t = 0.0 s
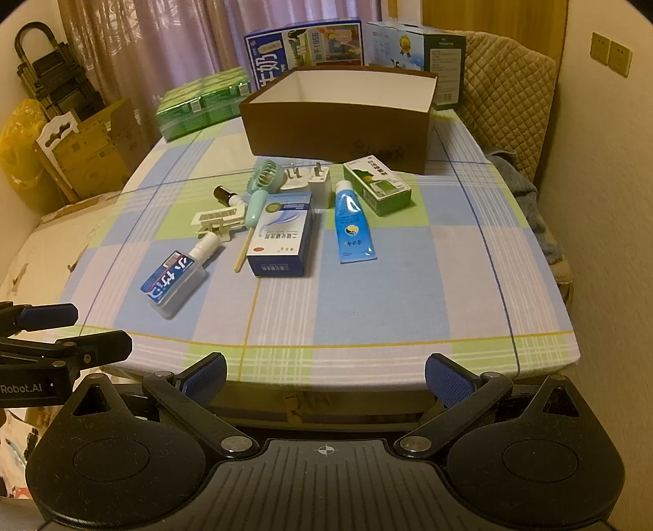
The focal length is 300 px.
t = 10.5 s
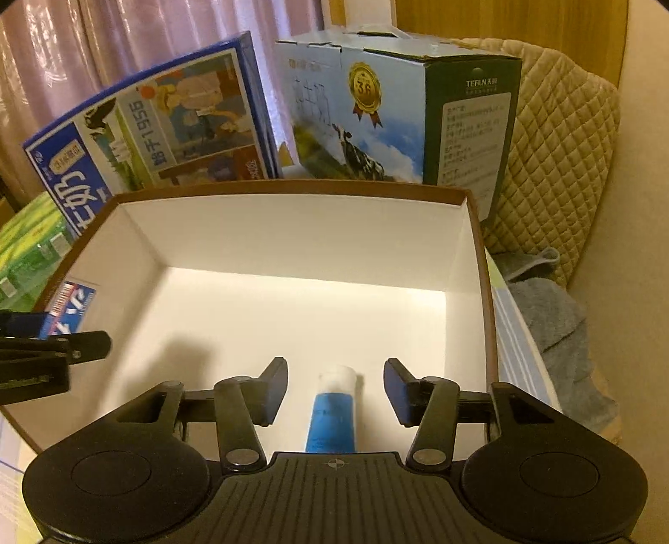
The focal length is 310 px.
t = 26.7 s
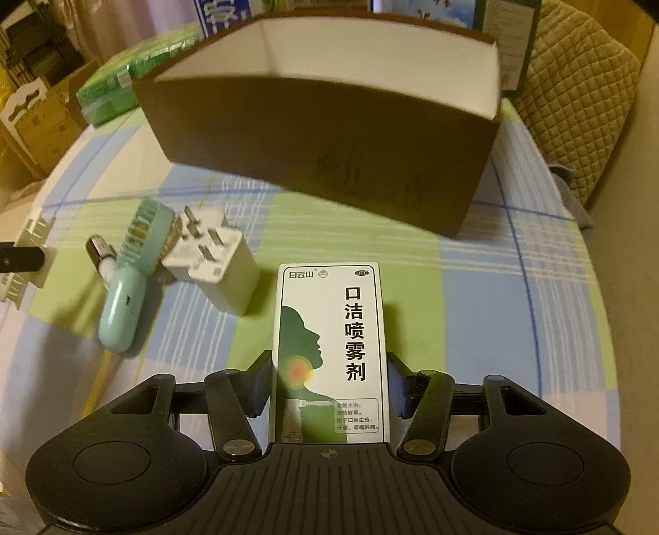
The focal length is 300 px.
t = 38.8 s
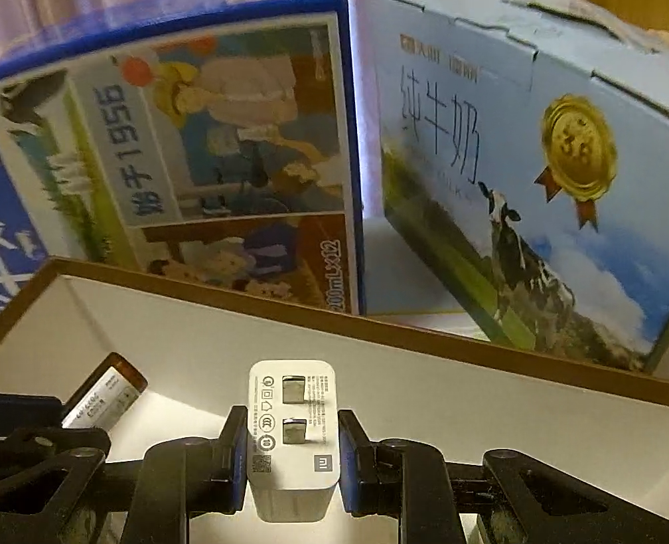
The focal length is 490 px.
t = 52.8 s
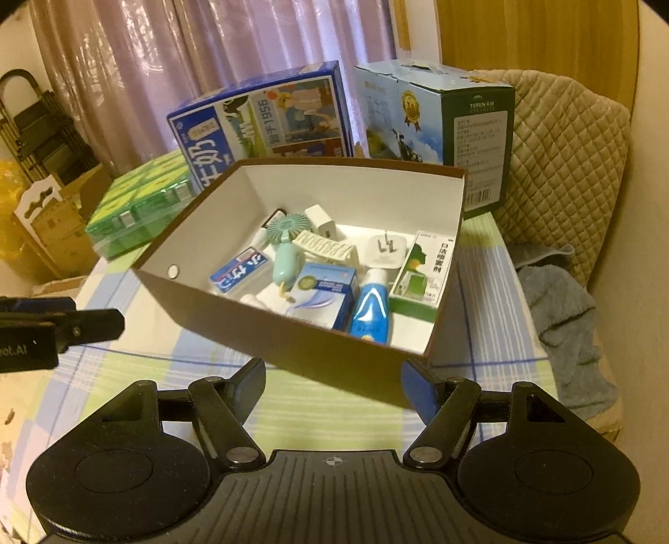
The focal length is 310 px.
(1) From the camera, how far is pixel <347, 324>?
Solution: 349 mm
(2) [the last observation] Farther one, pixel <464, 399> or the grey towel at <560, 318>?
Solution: the grey towel at <560, 318>
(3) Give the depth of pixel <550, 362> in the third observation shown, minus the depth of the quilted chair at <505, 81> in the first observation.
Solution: -465 mm
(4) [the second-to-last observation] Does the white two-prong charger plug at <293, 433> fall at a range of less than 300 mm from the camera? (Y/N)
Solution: Y
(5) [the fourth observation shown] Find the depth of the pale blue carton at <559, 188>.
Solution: 216 mm
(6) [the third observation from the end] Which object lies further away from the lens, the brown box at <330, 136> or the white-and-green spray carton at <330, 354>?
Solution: the brown box
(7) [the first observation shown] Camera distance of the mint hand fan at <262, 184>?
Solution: 437 mm
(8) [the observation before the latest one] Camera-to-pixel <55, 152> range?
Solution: 218 mm
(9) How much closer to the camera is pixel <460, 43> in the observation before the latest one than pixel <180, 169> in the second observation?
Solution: 46 mm
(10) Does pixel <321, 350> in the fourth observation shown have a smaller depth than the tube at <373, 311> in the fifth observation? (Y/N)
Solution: Y
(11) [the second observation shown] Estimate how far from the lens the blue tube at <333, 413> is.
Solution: 199 mm
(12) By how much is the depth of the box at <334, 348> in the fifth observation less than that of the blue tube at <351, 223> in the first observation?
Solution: 178 mm
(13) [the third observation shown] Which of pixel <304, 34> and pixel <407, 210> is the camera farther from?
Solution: pixel <304, 34>
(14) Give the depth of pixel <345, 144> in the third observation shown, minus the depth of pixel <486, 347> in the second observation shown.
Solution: 65 mm
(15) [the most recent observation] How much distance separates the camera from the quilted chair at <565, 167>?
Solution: 480 mm
